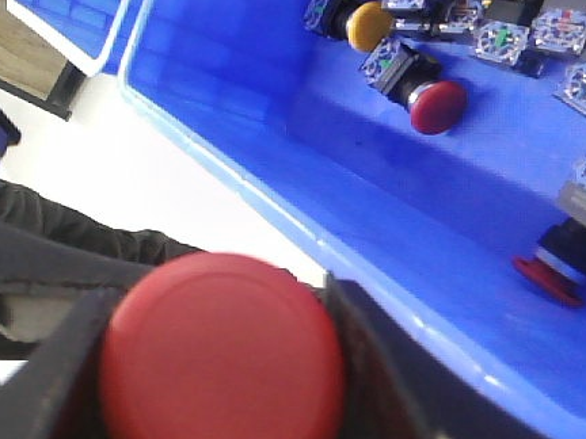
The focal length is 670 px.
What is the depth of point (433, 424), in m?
0.072
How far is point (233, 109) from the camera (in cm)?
55.8
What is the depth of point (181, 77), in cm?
53.2
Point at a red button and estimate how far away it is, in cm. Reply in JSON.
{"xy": [223, 385], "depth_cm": 9.3}
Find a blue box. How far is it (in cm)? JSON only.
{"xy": [229, 113], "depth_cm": 55.3}
